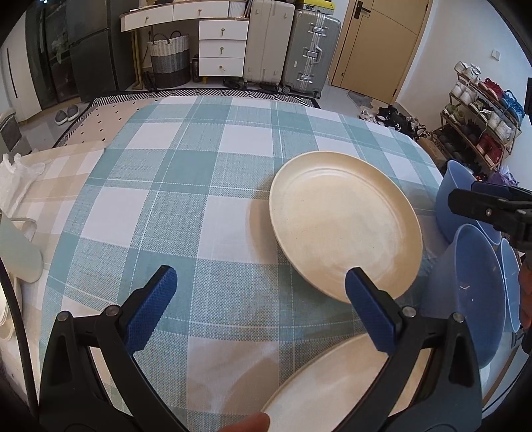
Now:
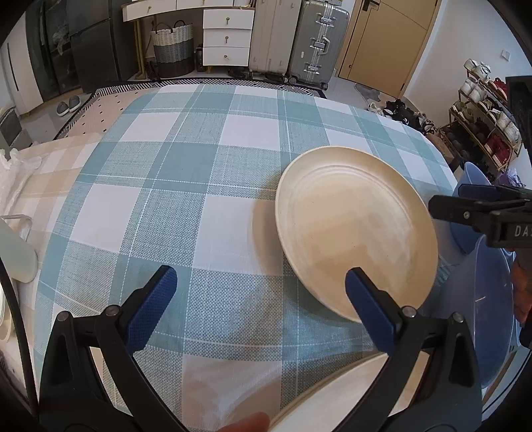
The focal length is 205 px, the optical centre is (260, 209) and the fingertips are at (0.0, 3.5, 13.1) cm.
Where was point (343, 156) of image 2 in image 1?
[332, 160]
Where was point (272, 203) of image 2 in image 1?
[267, 202]
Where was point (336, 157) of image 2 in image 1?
[325, 161]
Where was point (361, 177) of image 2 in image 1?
[349, 179]
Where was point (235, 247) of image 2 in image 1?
[234, 240]
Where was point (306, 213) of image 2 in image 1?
[297, 210]
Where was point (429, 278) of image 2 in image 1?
[414, 269]
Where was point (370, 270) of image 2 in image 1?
[362, 264]
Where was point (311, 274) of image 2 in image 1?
[305, 265]
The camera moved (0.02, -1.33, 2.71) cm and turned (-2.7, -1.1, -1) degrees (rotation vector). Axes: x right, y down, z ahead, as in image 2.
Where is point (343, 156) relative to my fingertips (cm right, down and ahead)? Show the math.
In image 1: (332, 160)
Lens distortion: small
Without the rotation = (332, 160) rotated by (2.7, 1.1, 1) degrees = (338, 151)
Disparity in x = 338 - 343 = -5 px, too small to triangulate
Depth by eye ~ 24.1 cm
Right of the camera ~ 10.8 cm
Down from the camera ~ -6.8 cm
Offset = (right, down, depth) - fingertips = (10.8, -6.8, 24.1) - (0.0, 3.5, 13.1) = (10.8, -10.3, 11.0) cm
Between the fingers? no
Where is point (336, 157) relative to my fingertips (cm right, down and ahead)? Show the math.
In image 1: (325, 161)
Lens distortion: small
Without the rotation = (325, 161) rotated by (2.7, 1.1, 1) degrees = (331, 152)
Disparity in x = 331 - 336 = -5 px, too small to triangulate
Depth by eye ~ 23.9 cm
Right of the camera ~ 9.7 cm
Down from the camera ~ -6.6 cm
Offset = (right, down, depth) - fingertips = (9.7, -6.6, 23.9) - (0.0, 3.5, 13.1) = (9.7, -10.1, 10.8) cm
Between the fingers? no
